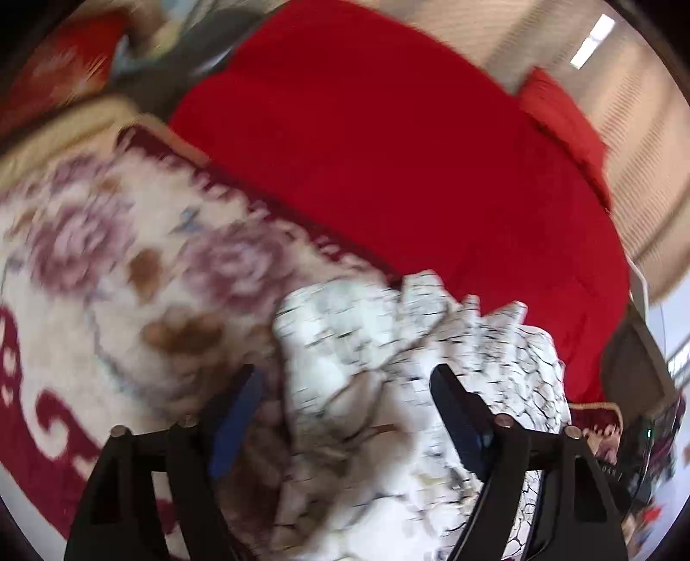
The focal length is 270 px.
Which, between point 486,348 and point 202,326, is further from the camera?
point 486,348

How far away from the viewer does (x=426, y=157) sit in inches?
16.26

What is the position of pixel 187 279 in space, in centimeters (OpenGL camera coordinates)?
(-13.9, 1.5, -20.8)

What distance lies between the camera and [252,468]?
0.443 feet

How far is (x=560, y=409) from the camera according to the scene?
0.25 meters

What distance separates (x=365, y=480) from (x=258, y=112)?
20.44 inches

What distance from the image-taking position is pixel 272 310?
23.3 cm

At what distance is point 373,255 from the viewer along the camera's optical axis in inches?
16.02

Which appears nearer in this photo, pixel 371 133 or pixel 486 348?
pixel 486 348

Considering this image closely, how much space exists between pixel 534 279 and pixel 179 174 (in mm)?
683

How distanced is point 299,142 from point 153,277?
1.064 ft

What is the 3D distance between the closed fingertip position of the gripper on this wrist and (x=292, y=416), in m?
0.05

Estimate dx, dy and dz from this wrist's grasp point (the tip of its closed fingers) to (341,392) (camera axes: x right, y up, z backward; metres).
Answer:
(-0.002, -0.026, -0.033)

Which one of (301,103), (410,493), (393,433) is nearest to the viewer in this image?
(410,493)

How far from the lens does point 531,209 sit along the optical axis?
1.457ft

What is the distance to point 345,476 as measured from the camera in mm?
119

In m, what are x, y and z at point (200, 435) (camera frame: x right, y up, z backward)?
(-0.043, -0.042, -0.065)

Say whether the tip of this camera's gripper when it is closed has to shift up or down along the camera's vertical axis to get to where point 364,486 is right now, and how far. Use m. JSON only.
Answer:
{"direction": "down", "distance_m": 0.059}

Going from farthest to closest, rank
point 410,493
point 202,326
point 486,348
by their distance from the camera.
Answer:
point 486,348
point 202,326
point 410,493

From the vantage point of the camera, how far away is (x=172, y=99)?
34.3 cm

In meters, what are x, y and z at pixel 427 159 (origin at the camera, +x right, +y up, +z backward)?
(0.147, 0.244, -0.414)

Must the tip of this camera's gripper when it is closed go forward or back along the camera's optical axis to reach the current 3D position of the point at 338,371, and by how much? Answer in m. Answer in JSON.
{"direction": "forward", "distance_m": 0.045}

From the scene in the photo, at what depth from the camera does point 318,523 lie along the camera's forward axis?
10.0 centimetres

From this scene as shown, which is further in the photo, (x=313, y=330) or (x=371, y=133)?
(x=371, y=133)

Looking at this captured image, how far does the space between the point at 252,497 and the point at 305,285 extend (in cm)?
20.6

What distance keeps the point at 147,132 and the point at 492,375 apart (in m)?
0.64

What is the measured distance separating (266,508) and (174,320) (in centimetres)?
15.1
